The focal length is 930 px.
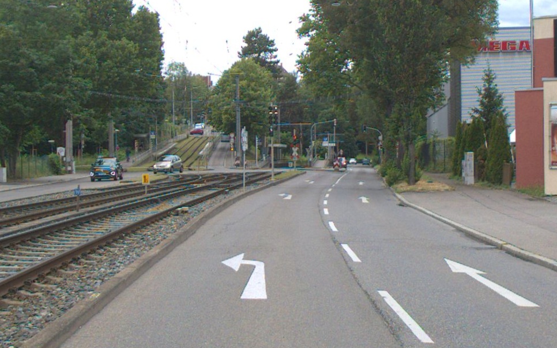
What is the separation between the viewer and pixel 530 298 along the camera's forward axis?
10570 mm

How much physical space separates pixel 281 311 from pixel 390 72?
34.7 m

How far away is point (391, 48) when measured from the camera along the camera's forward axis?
43625 millimetres

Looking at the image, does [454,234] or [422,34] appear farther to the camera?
[422,34]

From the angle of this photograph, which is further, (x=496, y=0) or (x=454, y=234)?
(x=496, y=0)

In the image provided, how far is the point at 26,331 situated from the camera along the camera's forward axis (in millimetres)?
7728

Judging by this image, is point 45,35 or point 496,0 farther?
point 45,35

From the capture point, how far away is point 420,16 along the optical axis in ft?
137

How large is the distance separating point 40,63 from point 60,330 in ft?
191

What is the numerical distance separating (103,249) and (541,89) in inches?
1035

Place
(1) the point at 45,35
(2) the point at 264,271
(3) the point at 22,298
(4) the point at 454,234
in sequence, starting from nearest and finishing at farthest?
(3) the point at 22,298
(2) the point at 264,271
(4) the point at 454,234
(1) the point at 45,35

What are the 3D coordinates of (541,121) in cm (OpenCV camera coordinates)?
(1052, -202, 3741)

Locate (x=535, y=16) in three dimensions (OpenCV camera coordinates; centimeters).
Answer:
(1100, -643, 3984)

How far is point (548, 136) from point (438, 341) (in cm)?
2646

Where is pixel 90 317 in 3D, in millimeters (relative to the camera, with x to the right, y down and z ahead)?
(-1723, 1252, 8533)

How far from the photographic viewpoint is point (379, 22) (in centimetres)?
4249

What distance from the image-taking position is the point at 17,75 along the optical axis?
62.5 meters

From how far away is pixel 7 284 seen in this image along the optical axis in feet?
34.1

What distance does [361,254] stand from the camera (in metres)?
14.7

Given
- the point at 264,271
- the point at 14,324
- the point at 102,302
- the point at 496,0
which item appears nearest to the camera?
the point at 14,324

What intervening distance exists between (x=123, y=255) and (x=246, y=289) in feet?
12.4

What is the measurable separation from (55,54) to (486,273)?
2195 inches

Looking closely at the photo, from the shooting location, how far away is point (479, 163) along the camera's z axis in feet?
159
